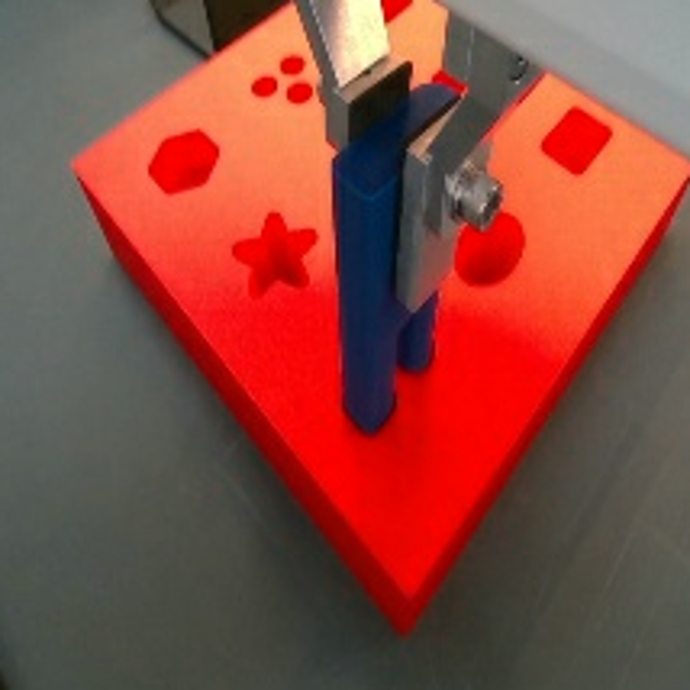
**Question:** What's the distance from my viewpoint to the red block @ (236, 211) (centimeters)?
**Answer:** 23.8

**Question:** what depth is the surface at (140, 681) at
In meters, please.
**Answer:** 0.199

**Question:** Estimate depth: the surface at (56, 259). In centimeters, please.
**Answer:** 29.8

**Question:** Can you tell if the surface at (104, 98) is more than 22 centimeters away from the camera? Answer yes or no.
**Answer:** Yes.

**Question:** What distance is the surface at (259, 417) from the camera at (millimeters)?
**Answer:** 203

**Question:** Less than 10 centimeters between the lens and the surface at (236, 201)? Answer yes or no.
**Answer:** No.

